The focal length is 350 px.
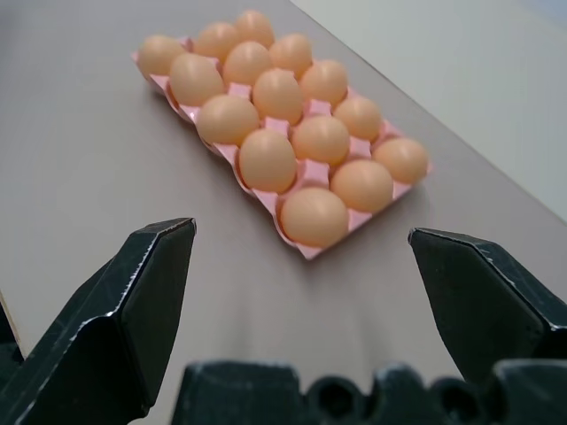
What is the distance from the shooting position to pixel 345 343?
205 mm

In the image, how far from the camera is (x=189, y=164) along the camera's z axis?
0.272 metres

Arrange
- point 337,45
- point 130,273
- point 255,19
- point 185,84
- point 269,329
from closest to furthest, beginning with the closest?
point 130,273, point 269,329, point 185,84, point 255,19, point 337,45

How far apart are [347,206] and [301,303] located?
0.229ft

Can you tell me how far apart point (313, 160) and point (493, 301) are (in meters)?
0.186

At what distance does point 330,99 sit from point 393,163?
78mm

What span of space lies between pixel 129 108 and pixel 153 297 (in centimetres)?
27.1

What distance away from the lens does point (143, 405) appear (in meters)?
0.066

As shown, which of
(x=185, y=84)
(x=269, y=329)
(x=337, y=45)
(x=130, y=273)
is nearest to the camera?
(x=130, y=273)

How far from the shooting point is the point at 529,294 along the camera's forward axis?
2.44 inches

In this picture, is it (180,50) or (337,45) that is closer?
(180,50)

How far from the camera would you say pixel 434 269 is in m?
0.091

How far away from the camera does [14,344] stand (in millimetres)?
181

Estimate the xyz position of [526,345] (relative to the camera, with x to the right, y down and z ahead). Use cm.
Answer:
(4.3, 2.4, 6.0)

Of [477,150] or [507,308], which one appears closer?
[507,308]

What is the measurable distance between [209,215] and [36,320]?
117 millimetres

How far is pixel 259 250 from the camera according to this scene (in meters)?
0.236

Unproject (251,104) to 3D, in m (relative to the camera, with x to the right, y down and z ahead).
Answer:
(-0.021, -0.079, 0.259)

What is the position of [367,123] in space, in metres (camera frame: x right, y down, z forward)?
(0.067, -0.067, 0.265)

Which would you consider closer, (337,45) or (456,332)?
(456,332)

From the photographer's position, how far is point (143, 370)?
63mm

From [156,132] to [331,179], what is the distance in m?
0.149

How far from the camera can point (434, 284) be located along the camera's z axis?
91mm
